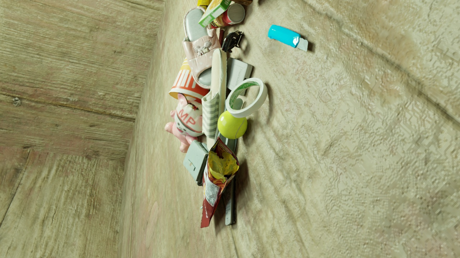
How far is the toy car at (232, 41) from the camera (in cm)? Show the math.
Opposite edges: (231, 32), (231, 52)
Real size parallel to the image plane ≈ 5.1 cm
Size in pixels = 52 - 32 = 20 px
Focal length ≈ 330 px
Distance from the camera = focal length × real size / size in pixels = 330 × 5.1 / 20 = 84.1 cm
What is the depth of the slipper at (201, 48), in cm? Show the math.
Opposite edges: (187, 12), (209, 88)
Real size parallel to the image plane ≈ 23.1 cm
Size in pixels = √((209 - 187)² + (88 - 12)²) = 79 px
Distance from the camera = focal length × real size / size in pixels = 330 × 23.1 / 79 = 96.5 cm
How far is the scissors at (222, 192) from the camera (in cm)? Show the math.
Opposite edges: (203, 190), (226, 190)
Real size parallel to the image plane ≈ 5.8 cm
Size in pixels = 226 - 203 = 23 px
Distance from the camera = focal length × real size / size in pixels = 330 × 5.8 / 23 = 83.2 cm
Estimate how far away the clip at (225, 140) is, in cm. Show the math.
Opposite edges: (240, 98), (232, 151)
Real size parallel to the image plane ≈ 12.7 cm
Size in pixels = √((240 - 232)² + (151 - 98)²) = 54 px
Distance from the camera = focal length × real size / size in pixels = 330 × 12.7 / 54 = 77.6 cm
